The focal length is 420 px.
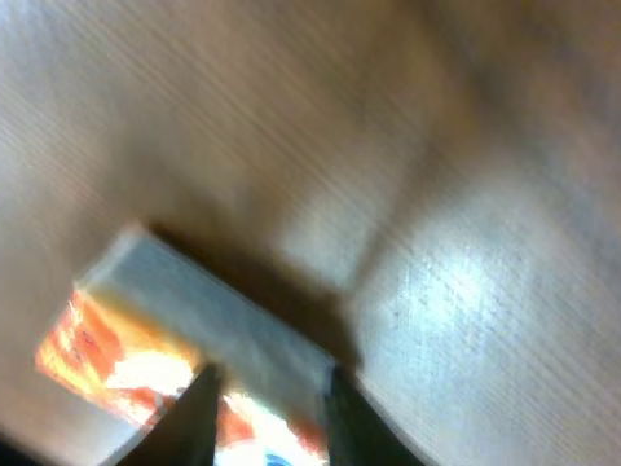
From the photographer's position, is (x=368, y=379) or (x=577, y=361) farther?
(x=368, y=379)

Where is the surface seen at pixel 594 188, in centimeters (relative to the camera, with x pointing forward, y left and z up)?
(7.2, -4.6, 0.7)

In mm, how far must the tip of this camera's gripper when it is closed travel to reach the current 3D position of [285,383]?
8

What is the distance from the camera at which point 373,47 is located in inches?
2.59

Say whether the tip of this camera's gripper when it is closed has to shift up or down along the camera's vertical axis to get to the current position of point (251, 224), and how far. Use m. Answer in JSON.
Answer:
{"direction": "up", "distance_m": 0.036}

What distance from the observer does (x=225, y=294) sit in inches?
4.11

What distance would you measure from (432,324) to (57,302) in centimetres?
11.6

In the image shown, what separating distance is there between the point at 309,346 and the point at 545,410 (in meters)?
0.058

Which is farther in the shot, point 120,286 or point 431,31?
point 120,286

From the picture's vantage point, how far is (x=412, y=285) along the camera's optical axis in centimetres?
9.3

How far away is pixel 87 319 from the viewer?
9.6 cm

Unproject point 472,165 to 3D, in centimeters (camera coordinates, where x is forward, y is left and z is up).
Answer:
(7.4, -2.7, 1.1)

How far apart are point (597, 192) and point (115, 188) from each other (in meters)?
0.095

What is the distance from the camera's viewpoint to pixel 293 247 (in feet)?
0.307

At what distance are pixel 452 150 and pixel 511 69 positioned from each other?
1.5 centimetres

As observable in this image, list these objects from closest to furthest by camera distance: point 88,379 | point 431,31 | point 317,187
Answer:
point 431,31
point 317,187
point 88,379

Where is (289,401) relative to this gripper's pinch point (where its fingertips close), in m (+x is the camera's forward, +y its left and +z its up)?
(0.006, -0.004, -0.006)

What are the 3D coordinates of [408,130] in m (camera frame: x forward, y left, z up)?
(0.073, -0.016, 0.017)

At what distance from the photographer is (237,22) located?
0.222 ft

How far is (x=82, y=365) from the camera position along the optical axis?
10.4cm

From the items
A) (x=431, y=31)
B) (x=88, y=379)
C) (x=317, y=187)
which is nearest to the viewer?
(x=431, y=31)

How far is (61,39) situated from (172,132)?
0.027 meters

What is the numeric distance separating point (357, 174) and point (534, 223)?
0.105ft

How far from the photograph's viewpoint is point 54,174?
0.318 ft

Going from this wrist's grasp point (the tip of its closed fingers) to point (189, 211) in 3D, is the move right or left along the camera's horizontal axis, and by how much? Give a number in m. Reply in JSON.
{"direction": "left", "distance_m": 0.018}

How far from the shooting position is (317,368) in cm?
10.8

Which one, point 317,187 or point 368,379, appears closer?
point 317,187
